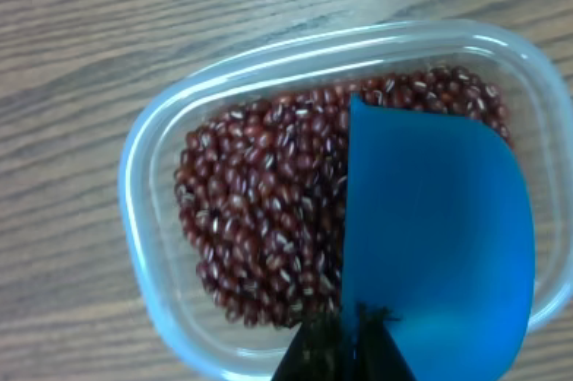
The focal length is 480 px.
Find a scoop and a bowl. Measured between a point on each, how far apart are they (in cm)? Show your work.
Scoop: pixel (439, 244), depth ~ 10.4 cm
Bowl: pixel (234, 353), depth ~ 17.1 cm
Offset across the image ~ 8.1 cm
Depth offset = 17.1 - 10.4 = 6.7 cm
Total distance = sqrt(offset across the image**2 + depth offset**2) = sqrt(8.1**2 + 6.7**2) = 10.5 cm
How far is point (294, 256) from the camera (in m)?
0.18
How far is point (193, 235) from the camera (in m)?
0.18
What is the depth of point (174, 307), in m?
0.17
